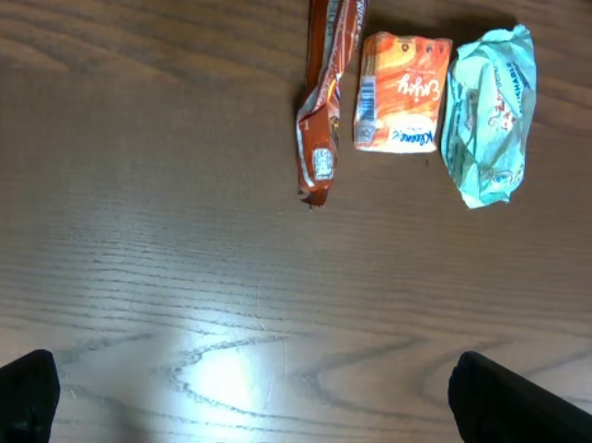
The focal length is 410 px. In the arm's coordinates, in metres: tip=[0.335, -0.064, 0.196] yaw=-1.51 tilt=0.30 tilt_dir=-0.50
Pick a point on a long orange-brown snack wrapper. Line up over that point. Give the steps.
Long orange-brown snack wrapper: at (341, 31)
Going straight down, the gripper lands at: (205, 218)
Gap right in the image ≈ 0.079 m
Gap up in the image ≈ 0.119 m
Image right, in the arm's axes = (cos(yaw), sin(yaw)) = (cos(-1.51), sin(-1.51)) = (0.061, -0.998)
Image up, in the arm's axes = (-sin(yaw), cos(yaw)) = (0.998, 0.061)
Move = gap right × image right + gap up × image up = 0.079 × (0.061, -0.998) + 0.119 × (0.998, 0.061) = (0.124, -0.072) m
Target = tip + move = (0.335, -0.064) + (0.124, -0.072) = (0.459, -0.136) m
Distance to move = √(0.124² + (-0.072)²) = 0.143 m
Lined up already (within 0.02 m)? 0.143 ≥ 0.02, so no
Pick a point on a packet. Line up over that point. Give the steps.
Packet: at (406, 61)
Going straight down, the gripper lands at: (205, 218)
Gap right in the image ≈ 0.124 m
Gap up in the image ≈ 0.105 m
Image right, in the arm's axes = (cos(yaw), sin(yaw)) = (cos(-1.51), sin(-1.51)) = (0.061, -0.998)
Image up, in the arm's axes = (-sin(yaw), cos(yaw)) = (0.998, 0.061)
Move = gap right × image right + gap up × image up = 0.124 × (0.061, -0.998) + 0.105 × (0.998, 0.061) = (0.112, -0.117) m
Target = tip + move = (0.335, -0.064) + (0.112, -0.117) = (0.447, -0.181) m
Distance to move = √(0.112² + (-0.117)²) = 0.162 m
Lined up already (within 0.02 m)? 0.162 ≥ 0.02, so no
